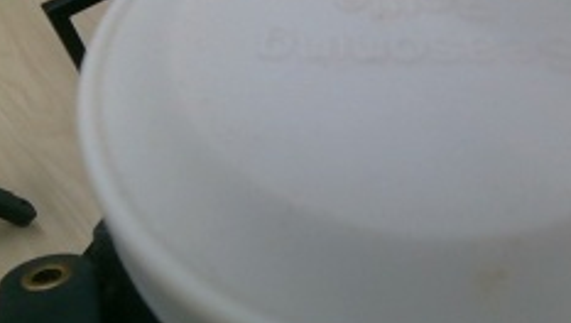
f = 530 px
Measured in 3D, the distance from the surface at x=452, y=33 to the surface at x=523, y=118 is 0.7 inches.
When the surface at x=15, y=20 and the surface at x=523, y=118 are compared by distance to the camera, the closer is the surface at x=523, y=118.
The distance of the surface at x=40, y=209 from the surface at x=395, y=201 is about 13.8 inches.
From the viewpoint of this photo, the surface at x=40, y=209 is 14.3 inches away.
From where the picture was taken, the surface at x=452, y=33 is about 2.9 inches away.
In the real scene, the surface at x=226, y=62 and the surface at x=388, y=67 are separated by 0.9 inches, point to point.
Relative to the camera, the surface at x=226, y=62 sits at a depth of 2.8 inches.
